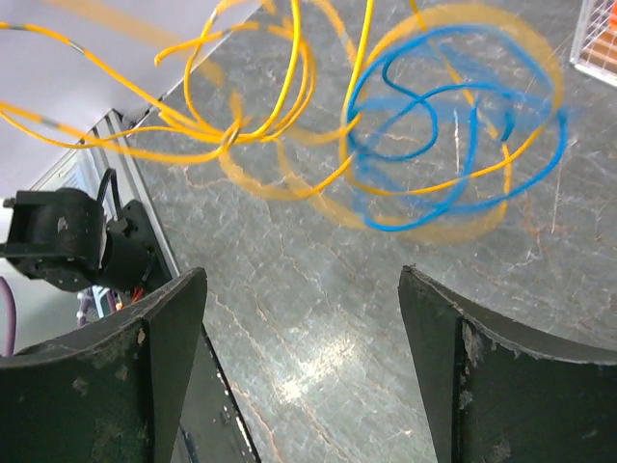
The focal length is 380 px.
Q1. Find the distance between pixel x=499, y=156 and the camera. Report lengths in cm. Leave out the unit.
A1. 32.2

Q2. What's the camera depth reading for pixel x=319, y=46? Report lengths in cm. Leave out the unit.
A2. 46.1

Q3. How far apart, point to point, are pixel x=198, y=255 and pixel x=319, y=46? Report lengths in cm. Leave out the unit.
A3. 29.2

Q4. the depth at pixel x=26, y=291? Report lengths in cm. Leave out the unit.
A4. 55.4

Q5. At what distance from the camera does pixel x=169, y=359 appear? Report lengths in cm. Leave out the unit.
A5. 11.0

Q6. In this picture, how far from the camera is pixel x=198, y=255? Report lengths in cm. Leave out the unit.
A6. 43.4

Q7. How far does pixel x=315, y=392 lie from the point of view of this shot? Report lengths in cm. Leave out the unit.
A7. 32.4

